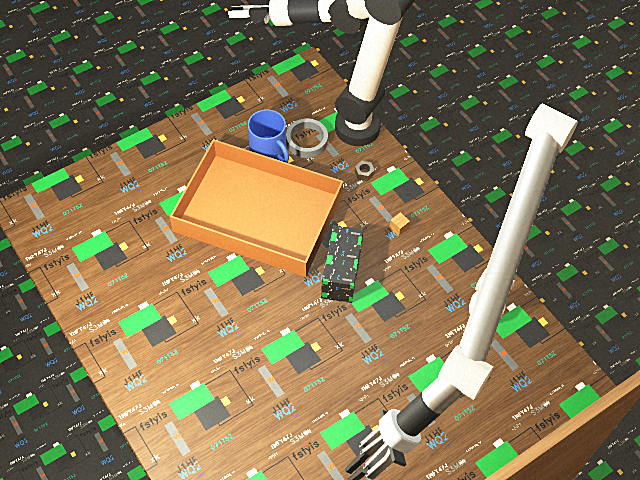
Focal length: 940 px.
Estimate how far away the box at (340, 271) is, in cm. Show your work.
Physical size ≈ 15.3 cm
Edge pixels: (335, 300), (348, 227)
Size in pixels = √((348 − 335)² + (300 − 227)²) = 74 px
Depth = focal length × physical size ÷ size in pixels = 940 × 15.3 ÷ 74 = 194.4 cm
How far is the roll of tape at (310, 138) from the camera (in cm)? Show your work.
Physical size ≈ 9.3 cm
Edge pixels: (286, 138), (327, 138)
Size in pixels = 327 − 286 = 41 px
Depth = focal length × physical size ÷ size in pixels = 940 × 9.3 ÷ 41 = 213.2 cm
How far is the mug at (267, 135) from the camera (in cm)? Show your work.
Physical size ≈ 10.4 cm
Edge pixels: (266, 110), (269, 156)
Size in pixels = √((269 − 266)² + (156 − 110)²) = 46 px
Depth = focal length × physical size ÷ size in pixels = 940 × 10.4 ÷ 46 = 212.5 cm
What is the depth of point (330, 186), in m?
2.057
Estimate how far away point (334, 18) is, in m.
2.003
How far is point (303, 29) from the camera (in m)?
3.265
